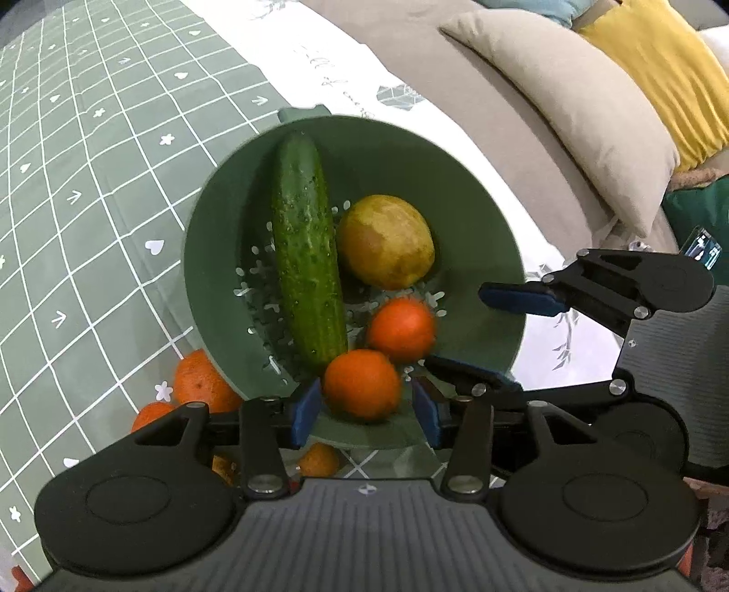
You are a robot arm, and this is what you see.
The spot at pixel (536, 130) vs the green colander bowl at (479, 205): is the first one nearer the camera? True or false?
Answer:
False
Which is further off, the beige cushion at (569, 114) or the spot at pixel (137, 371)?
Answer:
beige cushion at (569, 114)
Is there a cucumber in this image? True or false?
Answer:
True
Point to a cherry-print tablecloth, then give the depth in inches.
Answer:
No cherry-print tablecloth visible
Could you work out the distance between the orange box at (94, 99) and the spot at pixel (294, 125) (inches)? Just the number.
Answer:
Not found
